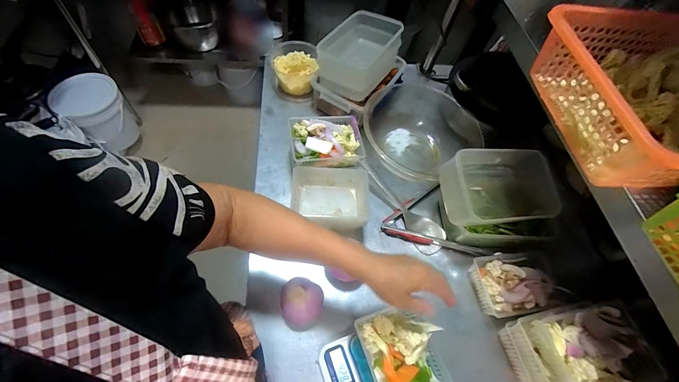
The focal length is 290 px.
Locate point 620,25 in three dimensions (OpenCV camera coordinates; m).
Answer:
(0.413, -0.243, 0.432)

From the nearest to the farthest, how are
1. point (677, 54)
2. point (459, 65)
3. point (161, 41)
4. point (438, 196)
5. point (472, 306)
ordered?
point (677, 54)
point (472, 306)
point (438, 196)
point (459, 65)
point (161, 41)

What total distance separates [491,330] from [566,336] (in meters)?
0.156

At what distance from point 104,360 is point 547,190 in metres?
0.799

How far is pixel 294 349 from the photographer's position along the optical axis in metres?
0.531

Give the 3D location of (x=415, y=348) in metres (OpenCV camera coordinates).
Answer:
(0.117, 0.245, 0.457)

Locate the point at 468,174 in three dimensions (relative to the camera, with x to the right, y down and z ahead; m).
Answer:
(0.290, -0.037, 0.662)

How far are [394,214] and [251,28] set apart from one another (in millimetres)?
1237

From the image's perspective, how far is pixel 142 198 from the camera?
225 mm

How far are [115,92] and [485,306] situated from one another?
1938 millimetres

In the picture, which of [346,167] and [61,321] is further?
[346,167]

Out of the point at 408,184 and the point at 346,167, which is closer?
the point at 346,167

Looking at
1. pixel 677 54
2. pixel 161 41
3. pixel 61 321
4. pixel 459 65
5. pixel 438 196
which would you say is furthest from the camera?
pixel 161 41

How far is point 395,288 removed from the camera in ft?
1.291

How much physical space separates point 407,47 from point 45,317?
181.1 cm

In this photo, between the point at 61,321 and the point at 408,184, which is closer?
the point at 61,321

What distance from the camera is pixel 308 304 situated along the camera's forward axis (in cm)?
51.5

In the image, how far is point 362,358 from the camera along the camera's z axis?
0.501m

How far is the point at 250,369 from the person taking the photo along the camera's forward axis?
0.253m

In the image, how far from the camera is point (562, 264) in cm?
82.2

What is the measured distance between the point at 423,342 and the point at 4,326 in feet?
1.472

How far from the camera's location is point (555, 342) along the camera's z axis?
1.494 feet

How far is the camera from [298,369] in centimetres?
51.6
